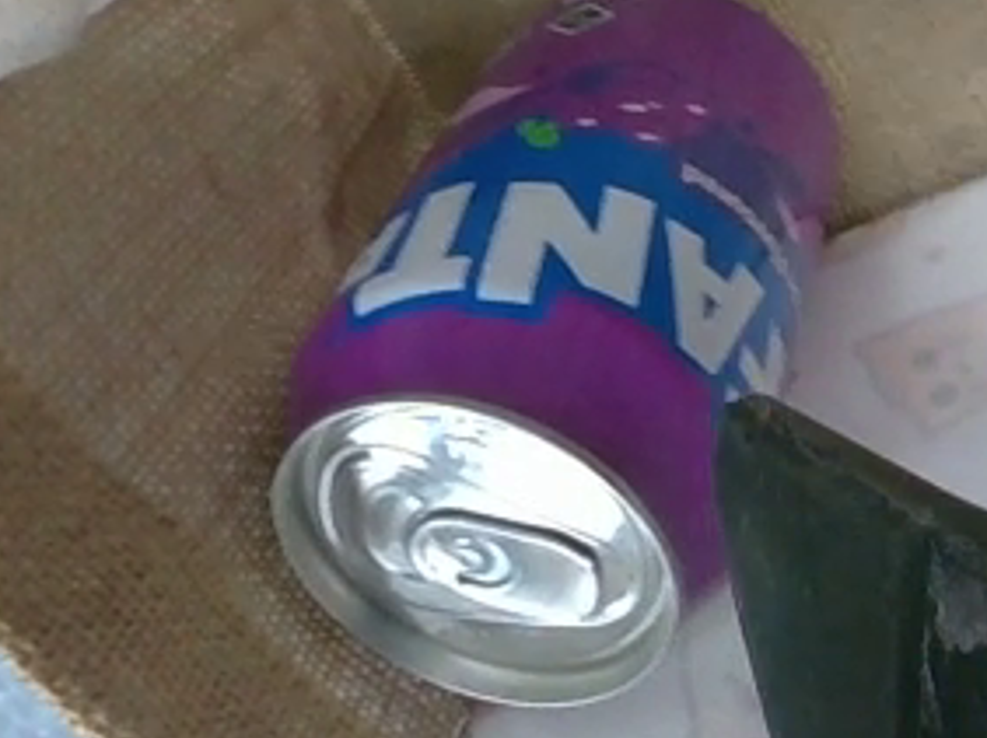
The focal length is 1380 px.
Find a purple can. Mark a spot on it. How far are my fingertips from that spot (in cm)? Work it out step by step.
Where the fingertips would meet: at (302, 427), depth ≈ 15.0 cm
Purple can: at (519, 369), depth ≈ 16.4 cm
Forward = object depth - fingertip depth = 16.4 - 15.0 = 1.4 cm
Right of the fingertips ≈ 2.6 cm
Down from the fingertips ≈ -0.5 cm
Total distance = √(forward² + right² + down²) = √(1.4² + 2.6² + (-0.5)²) = 3.0 cm
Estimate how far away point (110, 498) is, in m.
0.175
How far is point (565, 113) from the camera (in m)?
0.197
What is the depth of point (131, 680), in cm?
16.7
